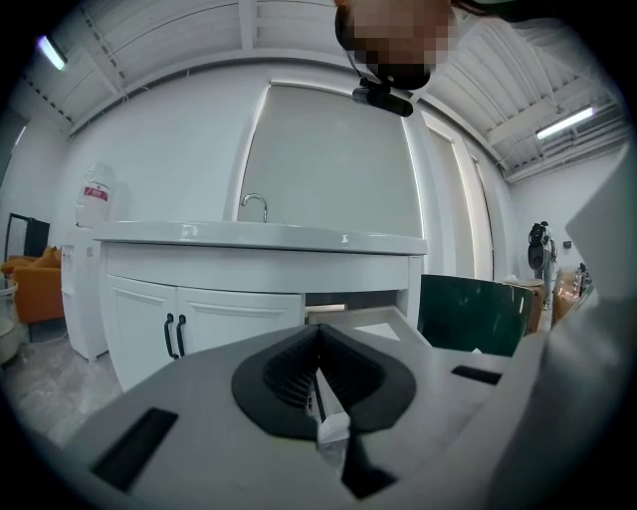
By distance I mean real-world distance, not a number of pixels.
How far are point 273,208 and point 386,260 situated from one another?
819 mm

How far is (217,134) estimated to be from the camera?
2.441 feet

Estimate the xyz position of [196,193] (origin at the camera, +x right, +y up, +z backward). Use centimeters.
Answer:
(-70.9, 34.6, -69.9)

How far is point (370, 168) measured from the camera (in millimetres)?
1133

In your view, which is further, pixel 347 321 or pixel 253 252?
pixel 347 321

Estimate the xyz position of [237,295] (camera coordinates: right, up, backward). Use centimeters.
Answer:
(-17.2, -9.0, -29.0)

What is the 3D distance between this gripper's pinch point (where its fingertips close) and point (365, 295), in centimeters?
32.5

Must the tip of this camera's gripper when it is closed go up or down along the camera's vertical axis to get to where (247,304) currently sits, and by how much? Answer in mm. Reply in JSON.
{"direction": "down", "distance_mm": 56}

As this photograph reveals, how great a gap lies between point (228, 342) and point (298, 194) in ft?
3.077

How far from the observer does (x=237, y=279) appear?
0.961 feet

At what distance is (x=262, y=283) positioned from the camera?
0.995 ft

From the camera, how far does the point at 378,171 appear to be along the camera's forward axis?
114.9 centimetres

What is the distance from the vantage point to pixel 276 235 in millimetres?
296

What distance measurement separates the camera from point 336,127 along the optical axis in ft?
3.639

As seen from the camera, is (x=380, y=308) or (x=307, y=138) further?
(x=307, y=138)

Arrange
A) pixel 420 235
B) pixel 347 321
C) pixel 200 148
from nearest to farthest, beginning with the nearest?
pixel 347 321
pixel 200 148
pixel 420 235

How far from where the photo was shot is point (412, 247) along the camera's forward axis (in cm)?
38.3

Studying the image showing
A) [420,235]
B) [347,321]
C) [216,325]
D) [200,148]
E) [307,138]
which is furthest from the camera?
[420,235]

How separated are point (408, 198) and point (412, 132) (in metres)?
0.870

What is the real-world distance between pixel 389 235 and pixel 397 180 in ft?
3.770

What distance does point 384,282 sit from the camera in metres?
0.361

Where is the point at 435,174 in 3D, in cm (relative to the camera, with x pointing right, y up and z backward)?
(110.2, 73.7, -110.5)

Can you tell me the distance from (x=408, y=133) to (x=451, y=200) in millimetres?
904

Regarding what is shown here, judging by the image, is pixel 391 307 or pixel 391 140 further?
pixel 391 140

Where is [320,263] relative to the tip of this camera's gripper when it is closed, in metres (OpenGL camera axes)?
(-0.002, 0.030, -0.221)

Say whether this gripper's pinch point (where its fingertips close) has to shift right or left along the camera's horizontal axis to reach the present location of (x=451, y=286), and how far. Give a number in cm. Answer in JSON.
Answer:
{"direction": "right", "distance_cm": 45.4}

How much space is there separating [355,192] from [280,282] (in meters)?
1.004
